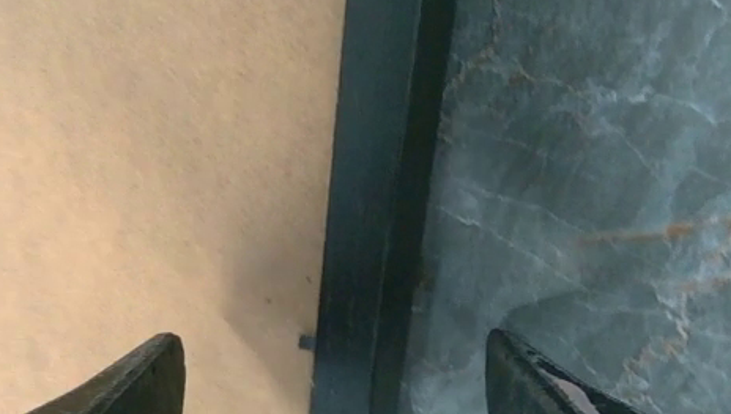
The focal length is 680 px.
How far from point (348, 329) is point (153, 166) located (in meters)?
0.07

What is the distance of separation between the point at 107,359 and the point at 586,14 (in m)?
0.17

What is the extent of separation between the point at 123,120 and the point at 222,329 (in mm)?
63

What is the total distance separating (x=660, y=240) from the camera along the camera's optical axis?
13.0 centimetres

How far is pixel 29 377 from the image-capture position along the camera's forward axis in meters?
0.24

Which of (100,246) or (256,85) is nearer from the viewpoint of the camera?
(256,85)

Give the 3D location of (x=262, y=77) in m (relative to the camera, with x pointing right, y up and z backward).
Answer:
(-0.024, 0.030, -0.162)

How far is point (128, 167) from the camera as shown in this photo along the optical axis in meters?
0.19

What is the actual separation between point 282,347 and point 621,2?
112mm

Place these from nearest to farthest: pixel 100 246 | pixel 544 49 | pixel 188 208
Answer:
pixel 544 49 < pixel 188 208 < pixel 100 246

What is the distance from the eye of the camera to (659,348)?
134 millimetres

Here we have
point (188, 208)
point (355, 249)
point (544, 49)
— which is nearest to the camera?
point (544, 49)

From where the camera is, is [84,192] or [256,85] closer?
[256,85]

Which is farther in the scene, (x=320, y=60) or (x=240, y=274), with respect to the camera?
(x=240, y=274)

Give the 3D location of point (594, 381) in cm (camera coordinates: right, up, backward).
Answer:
(4.8, -3.7, -14.2)

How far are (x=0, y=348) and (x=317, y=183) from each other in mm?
160

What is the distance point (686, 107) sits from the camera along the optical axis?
0.12m

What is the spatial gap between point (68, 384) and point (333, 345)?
0.11 meters

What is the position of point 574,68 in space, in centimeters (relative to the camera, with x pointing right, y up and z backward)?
(3.9, 2.6, -13.3)

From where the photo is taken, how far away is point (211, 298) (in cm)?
18.5

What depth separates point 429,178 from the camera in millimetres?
152

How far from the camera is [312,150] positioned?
15.9 cm

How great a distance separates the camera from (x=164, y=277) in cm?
19.1
